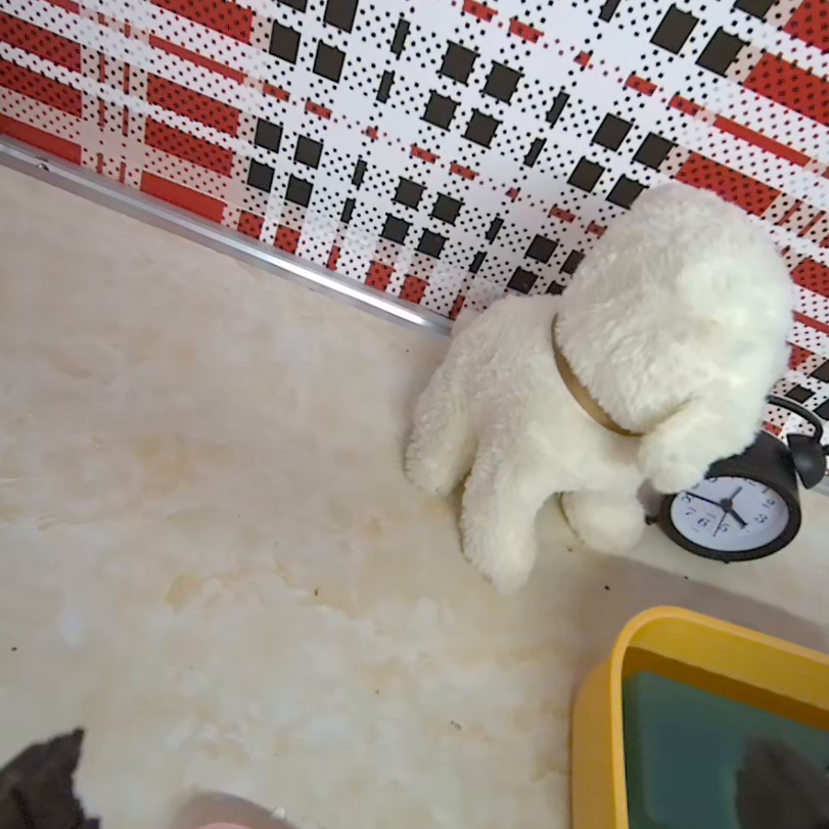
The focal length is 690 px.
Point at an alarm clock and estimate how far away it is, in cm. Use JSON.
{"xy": [735, 515], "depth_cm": 46.6}
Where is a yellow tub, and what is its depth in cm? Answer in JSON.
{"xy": [742, 660], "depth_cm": 38.7}
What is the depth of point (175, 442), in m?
0.407
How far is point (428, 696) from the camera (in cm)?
36.9
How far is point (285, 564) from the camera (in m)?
0.385
